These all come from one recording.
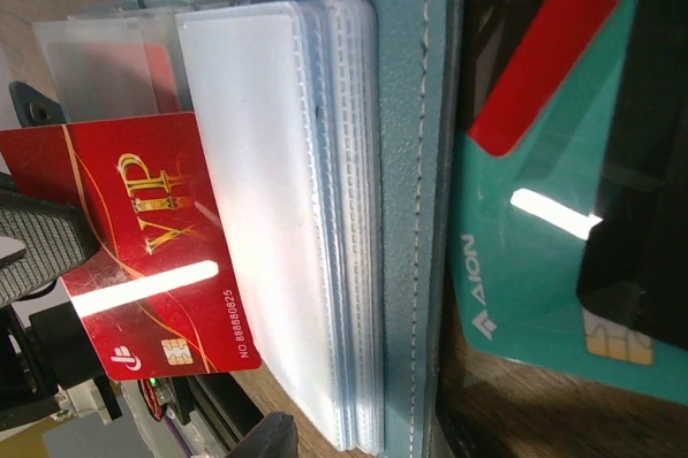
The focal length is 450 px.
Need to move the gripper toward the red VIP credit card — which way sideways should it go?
left
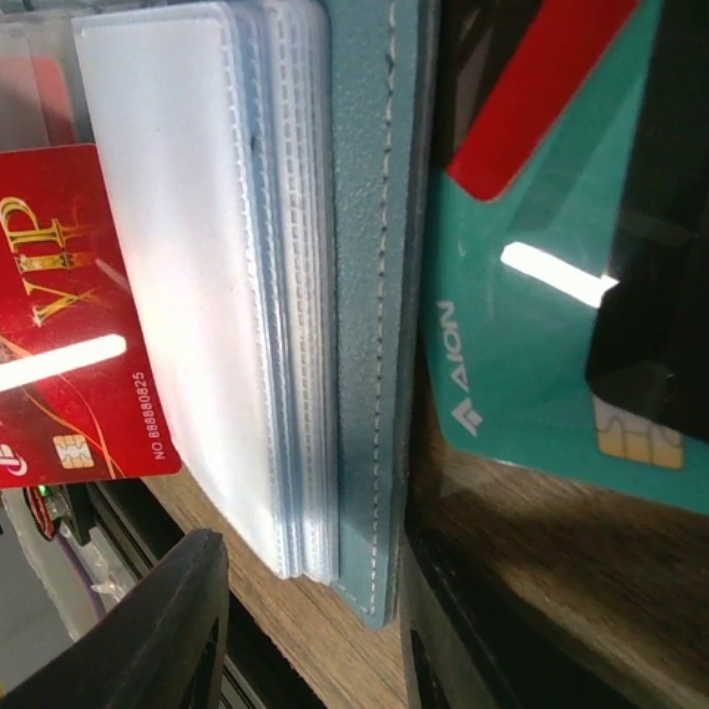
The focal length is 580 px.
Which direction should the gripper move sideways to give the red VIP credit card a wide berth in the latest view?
right
